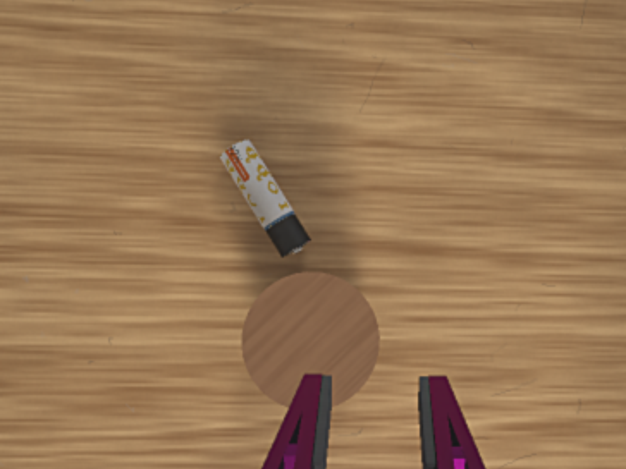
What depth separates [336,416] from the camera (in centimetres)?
30.6

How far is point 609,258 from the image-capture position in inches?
12.21

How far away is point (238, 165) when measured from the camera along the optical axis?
0.983ft

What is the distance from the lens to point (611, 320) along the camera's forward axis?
0.308m

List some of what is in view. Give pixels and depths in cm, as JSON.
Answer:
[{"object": "cylinder", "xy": [310, 335], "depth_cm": 24.4}, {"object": "battery", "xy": [265, 198], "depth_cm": 29.8}]

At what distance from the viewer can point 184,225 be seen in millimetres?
312

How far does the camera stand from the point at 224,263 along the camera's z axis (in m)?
0.311

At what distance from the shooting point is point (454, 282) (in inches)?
12.19
